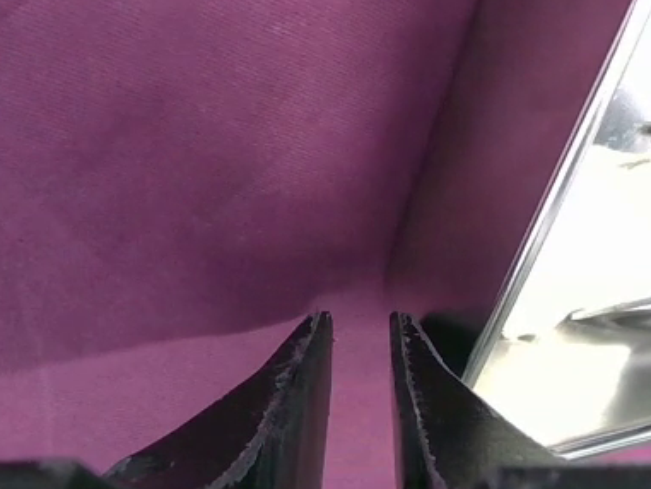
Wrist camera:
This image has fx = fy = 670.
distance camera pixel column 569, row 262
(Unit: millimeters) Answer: I'd estimate 173 millimeters.
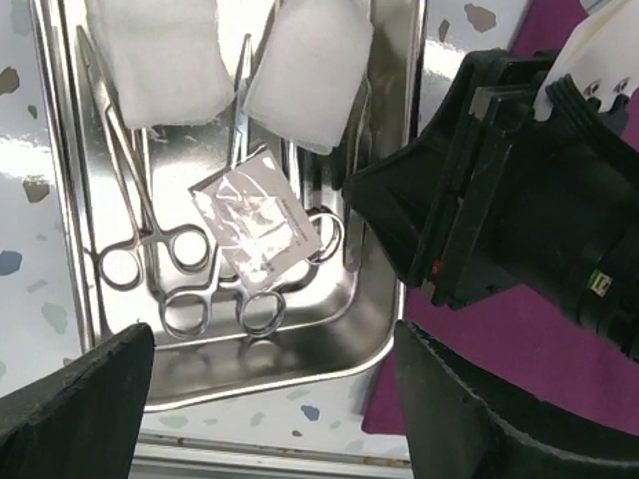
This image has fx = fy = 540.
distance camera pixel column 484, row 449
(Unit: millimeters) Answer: I'd estimate 81 millimeters.
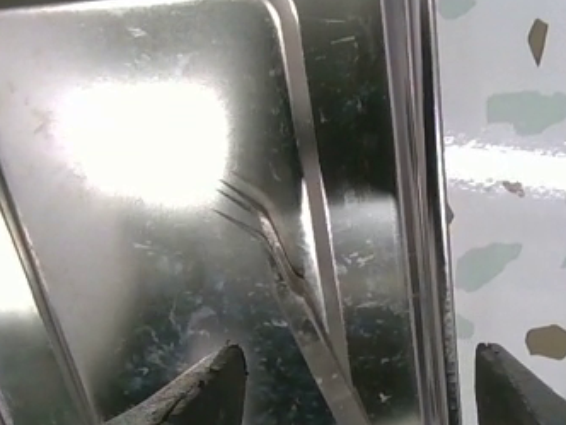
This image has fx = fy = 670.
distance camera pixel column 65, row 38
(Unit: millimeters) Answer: I'd estimate 193 millimeters.
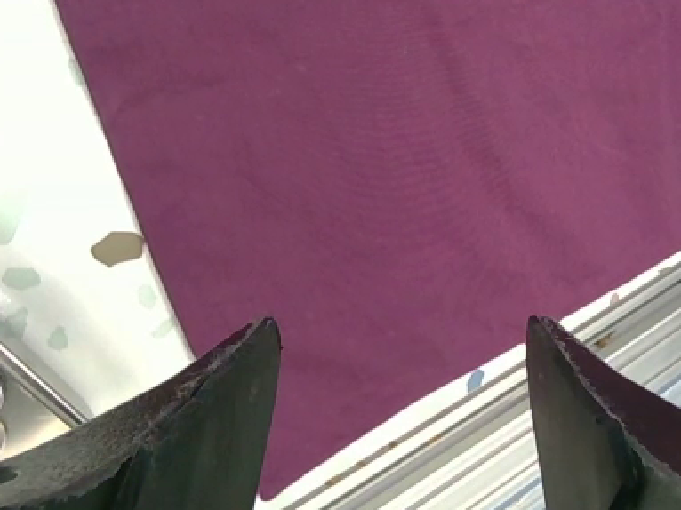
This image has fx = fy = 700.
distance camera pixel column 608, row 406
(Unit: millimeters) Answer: I'd estimate 91 millimeters.
